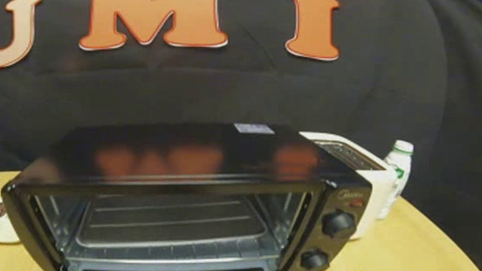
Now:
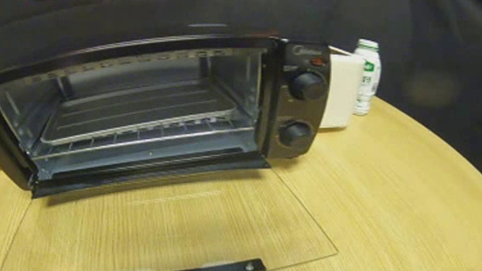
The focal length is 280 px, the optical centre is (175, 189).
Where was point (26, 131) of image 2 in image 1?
[63, 231]
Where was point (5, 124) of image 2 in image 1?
[44, 224]
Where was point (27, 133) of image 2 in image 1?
[64, 232]
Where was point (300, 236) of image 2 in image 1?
out of view
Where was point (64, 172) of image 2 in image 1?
out of view
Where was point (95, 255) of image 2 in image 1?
out of view
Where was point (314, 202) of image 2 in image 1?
out of view
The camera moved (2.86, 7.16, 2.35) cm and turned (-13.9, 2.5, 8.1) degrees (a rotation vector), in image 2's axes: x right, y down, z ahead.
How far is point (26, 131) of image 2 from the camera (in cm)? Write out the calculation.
In image 1: (63, 231)
Lens distortion: too large to triangulate
Depth ≈ 30.6 cm
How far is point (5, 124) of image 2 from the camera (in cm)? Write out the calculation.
In image 1: (44, 224)
Lens distortion: too large to triangulate
Depth ≈ 26.1 cm
